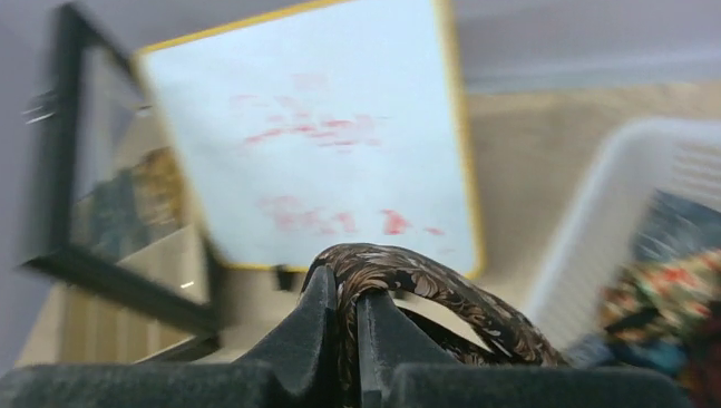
sensor-to-point at (106, 282) distance (meters) ... 0.419
est. distance the point at (86, 330) to the point at (106, 282) (meters) ... 0.306
the point at (568, 75) depth estimate (meters) ... 0.541
depth to the point at (522, 224) (meters) ... 0.504
